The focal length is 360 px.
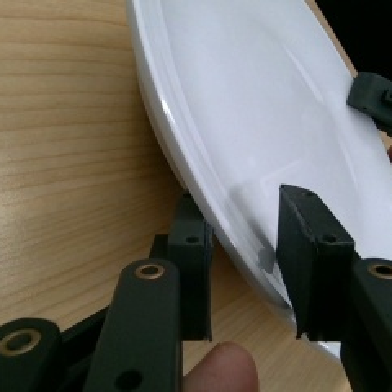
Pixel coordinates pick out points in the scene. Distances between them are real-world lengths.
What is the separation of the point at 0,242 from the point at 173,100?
0.206ft

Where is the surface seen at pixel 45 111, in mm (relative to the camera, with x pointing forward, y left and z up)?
(128, 53, 30)

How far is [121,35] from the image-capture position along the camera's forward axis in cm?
17.2

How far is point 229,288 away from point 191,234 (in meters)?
0.075

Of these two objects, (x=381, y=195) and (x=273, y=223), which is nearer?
(x=273, y=223)

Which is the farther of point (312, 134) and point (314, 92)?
point (314, 92)

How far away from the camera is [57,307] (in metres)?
0.104

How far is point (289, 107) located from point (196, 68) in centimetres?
6.9

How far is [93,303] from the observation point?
0.365 feet

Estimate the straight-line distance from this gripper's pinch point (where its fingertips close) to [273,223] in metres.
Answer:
0.026

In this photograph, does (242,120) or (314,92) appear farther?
(314,92)

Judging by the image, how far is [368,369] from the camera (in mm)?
68

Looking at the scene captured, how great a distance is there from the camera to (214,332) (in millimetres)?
132

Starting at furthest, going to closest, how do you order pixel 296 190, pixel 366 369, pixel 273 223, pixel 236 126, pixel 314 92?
pixel 314 92, pixel 236 126, pixel 273 223, pixel 296 190, pixel 366 369

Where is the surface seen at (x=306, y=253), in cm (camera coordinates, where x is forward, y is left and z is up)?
(7.8, -2.5, -1.3)

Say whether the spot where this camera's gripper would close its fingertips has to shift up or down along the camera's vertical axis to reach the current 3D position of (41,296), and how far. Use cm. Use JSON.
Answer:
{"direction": "down", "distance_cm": 2.1}

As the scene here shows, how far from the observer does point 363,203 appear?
205 millimetres

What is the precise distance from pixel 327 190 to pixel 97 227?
4.82 inches

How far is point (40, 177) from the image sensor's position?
117mm

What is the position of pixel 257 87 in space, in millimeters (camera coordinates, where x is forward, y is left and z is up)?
(186, -33, 57)

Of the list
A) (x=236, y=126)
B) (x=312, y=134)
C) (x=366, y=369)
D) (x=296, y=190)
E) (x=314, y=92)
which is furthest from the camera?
(x=314, y=92)

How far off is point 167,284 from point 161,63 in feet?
0.191

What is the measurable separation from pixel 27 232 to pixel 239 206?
0.067 m

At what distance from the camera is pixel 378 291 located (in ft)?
0.208

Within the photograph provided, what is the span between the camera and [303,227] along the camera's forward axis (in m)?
0.081

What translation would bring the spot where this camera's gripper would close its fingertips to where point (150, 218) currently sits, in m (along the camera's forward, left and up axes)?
(0.026, 0.033, -0.001)

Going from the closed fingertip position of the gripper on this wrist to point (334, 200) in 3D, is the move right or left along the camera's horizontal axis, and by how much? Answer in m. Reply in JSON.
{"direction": "right", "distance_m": 0.058}
